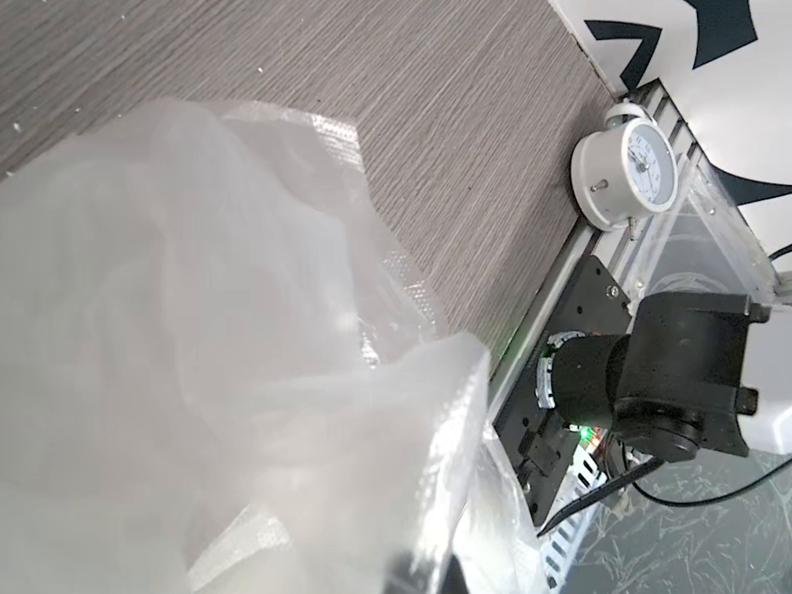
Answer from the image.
- camera range to the alarm clock at (626, 173): 16 inches.
